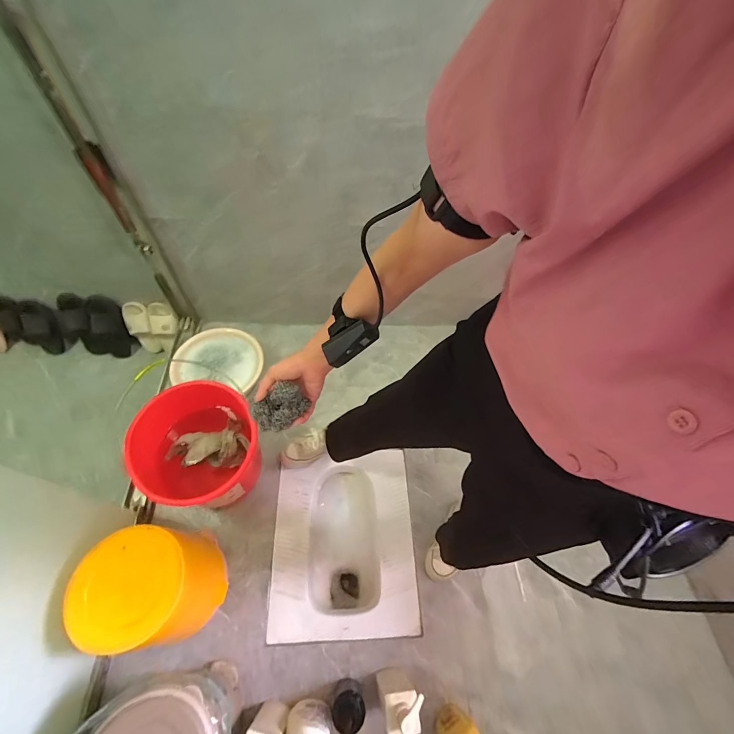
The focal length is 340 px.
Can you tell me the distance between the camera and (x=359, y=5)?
70.8cm

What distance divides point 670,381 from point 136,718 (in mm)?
985

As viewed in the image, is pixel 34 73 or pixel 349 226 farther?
pixel 349 226

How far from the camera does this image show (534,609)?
39.89 inches

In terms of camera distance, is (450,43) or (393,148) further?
(393,148)

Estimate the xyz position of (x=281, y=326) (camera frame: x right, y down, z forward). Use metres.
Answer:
(-0.378, -0.177, 1.515)

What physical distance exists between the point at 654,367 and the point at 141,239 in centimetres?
132.2

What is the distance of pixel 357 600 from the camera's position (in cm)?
111.2

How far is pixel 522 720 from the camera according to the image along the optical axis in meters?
0.90

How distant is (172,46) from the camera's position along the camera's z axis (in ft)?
2.17

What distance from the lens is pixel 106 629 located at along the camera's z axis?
65.3 cm

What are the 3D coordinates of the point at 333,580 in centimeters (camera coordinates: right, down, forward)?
(-11.0, 70.4, 113.5)

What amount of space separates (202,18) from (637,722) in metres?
1.99

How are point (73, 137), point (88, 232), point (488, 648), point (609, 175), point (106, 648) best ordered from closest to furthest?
point (609, 175) → point (106, 648) → point (73, 137) → point (488, 648) → point (88, 232)

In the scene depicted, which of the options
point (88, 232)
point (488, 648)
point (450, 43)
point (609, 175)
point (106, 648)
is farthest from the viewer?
point (88, 232)

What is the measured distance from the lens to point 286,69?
768 millimetres

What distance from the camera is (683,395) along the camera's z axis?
0.17m

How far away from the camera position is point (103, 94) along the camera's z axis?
30.57 inches

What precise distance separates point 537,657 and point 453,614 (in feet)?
0.94

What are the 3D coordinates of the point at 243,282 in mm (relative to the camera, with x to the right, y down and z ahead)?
(-473, -323, 1319)

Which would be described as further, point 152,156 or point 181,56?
point 152,156

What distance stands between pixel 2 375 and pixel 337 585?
1684 millimetres

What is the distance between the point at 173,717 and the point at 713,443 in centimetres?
95.7
